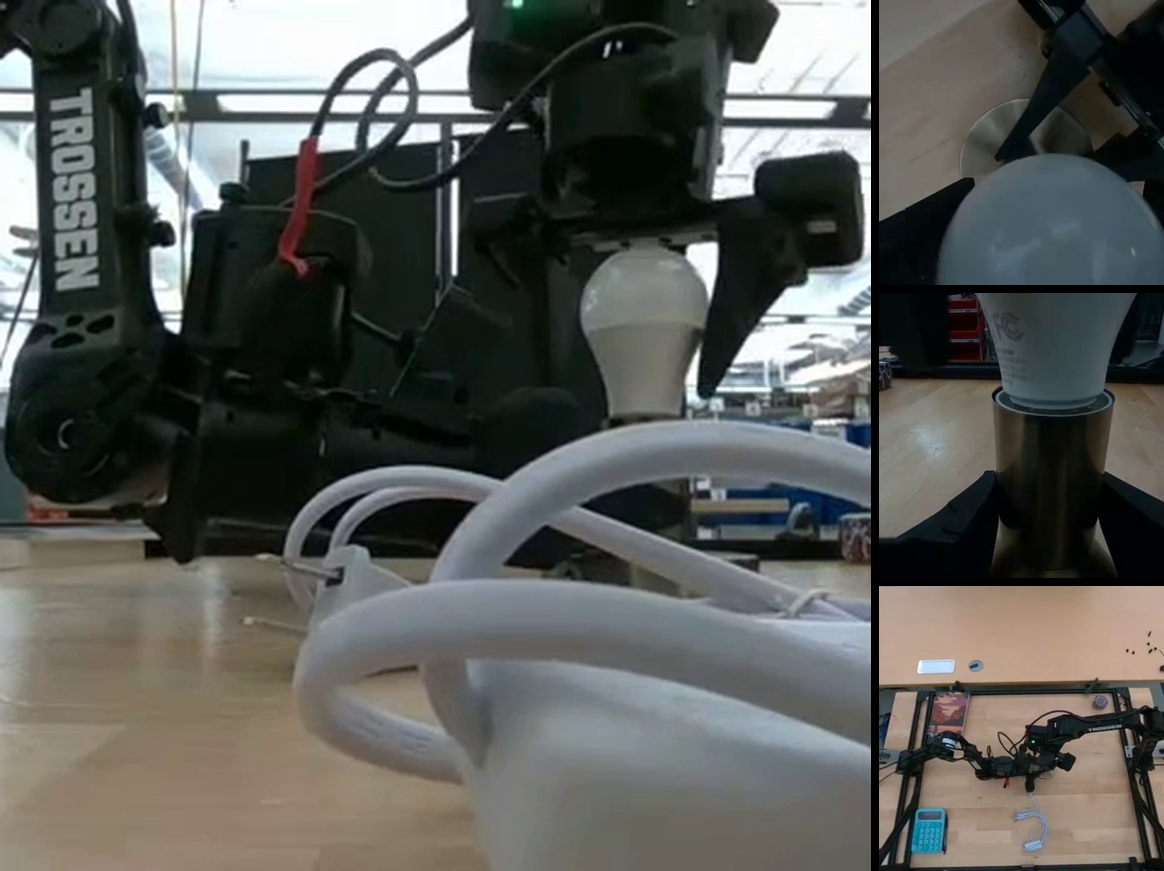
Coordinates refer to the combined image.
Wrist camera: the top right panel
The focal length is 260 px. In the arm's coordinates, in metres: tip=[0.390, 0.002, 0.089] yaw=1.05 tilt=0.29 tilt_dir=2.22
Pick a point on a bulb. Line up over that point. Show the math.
Bulb: at (1056, 225)
Spot straight below the gripper: (1057, 187)
Gap right in the image ≈ -0.009 m
Gap up in the image ≈ 0.002 m
Image right, in the arm's axes = (cos(yaw), sin(yaw)) = (cos(1.05), sin(1.05)) = (0.498, 0.867)
Image up, in the arm's axes = (-sin(yaw), cos(yaw)) = (-0.867, 0.498)
Move = gap right × image right + gap up × image up = -0.009 × (0.498, 0.867) + 0.002 × (-0.867, 0.498) = (-0.006, -0.007) m
New position = tip + move = (0.390, 0.002) + (-0.006, -0.007) = (0.384, -0.005) m
Distance to move = √((-0.006)² + (-0.007)²) = 0.009 m
Lined up already (within 0.02 m)? 0.009 < 0.02, so yes
